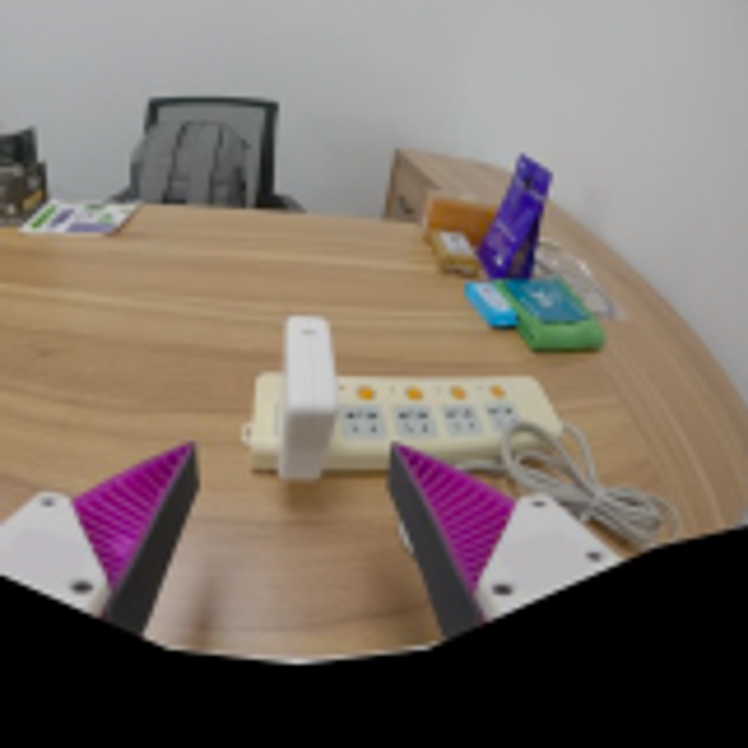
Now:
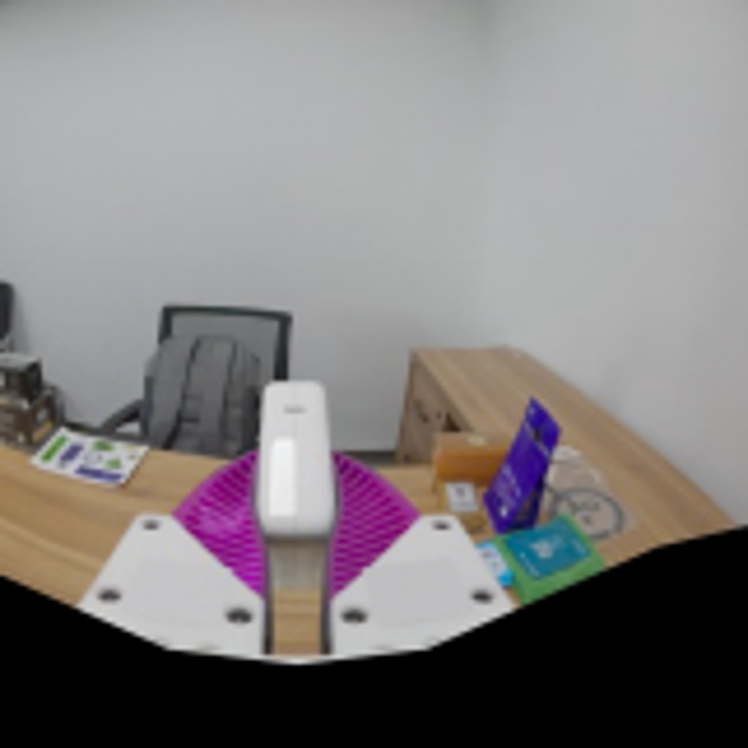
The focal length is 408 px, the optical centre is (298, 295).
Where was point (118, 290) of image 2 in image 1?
[99, 102]
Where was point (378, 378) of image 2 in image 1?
[359, 184]
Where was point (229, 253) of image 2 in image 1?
[214, 57]
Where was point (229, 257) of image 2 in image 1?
[214, 62]
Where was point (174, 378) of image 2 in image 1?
[161, 161]
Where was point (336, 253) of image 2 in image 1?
[322, 59]
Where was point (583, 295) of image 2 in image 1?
[567, 120]
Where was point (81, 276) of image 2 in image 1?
[62, 95]
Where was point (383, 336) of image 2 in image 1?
[365, 143]
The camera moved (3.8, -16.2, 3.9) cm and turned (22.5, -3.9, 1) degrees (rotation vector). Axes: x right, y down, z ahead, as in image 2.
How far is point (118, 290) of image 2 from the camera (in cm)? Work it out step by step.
Same point in image 1: (99, 102)
Lens distortion: too large to triangulate
Estimated depth ≈ 169.1 cm
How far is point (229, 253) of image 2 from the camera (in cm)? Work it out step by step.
Same point in image 1: (214, 57)
Lens distortion: too large to triangulate
Estimated depth ≈ 167.7 cm
